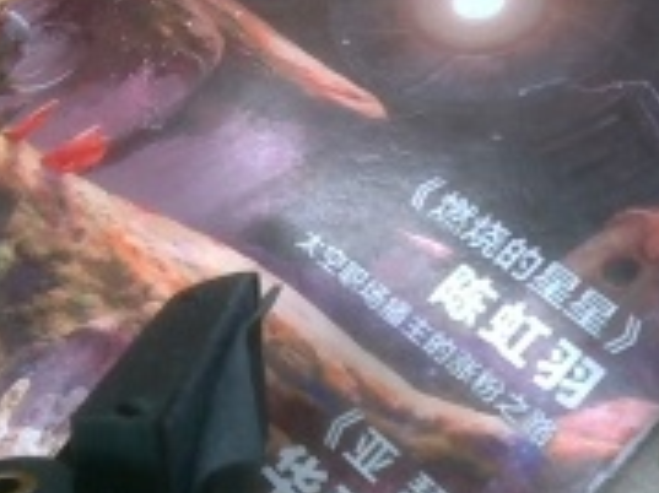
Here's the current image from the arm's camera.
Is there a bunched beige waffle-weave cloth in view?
No.

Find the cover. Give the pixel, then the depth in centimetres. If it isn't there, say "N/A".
(369, 167), 12.4 centimeters

